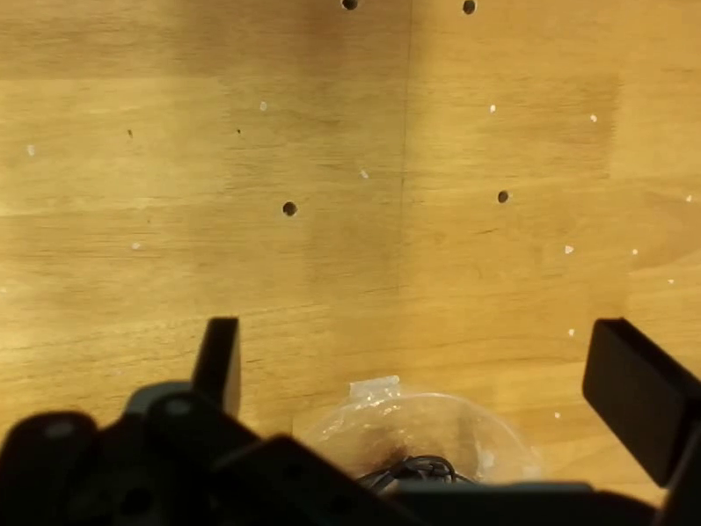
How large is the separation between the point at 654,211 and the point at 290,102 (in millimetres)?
310

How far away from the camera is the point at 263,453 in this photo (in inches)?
3.61

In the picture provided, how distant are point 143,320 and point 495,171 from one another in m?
0.273

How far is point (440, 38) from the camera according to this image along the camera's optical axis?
0.445 metres

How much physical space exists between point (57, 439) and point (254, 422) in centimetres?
39.1

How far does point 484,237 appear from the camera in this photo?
49.5 cm

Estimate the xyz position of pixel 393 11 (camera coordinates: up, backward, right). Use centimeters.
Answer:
(16.3, -43.0, 2.7)

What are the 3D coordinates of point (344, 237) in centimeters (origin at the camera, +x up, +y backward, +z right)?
(1.8, -46.0, -0.5)

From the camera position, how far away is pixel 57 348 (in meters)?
0.417

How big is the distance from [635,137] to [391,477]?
12.82 inches

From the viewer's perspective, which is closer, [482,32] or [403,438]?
[482,32]

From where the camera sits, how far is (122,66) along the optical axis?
0.386m

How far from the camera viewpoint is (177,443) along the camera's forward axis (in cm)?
10.2

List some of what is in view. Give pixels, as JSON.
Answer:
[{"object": "clear plastic bag", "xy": [482, 453]}, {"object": "black cable", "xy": [420, 468]}]

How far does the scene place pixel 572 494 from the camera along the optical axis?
0.318 ft

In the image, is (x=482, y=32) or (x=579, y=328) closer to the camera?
(x=482, y=32)

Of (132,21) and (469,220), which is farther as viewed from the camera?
(469,220)

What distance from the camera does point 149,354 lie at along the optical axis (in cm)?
43.8
